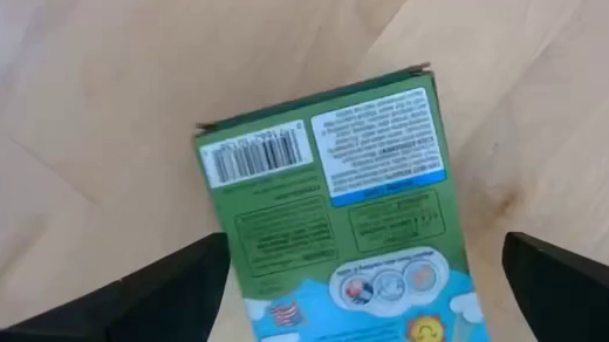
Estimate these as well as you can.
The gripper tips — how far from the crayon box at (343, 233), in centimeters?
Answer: 0.7 cm
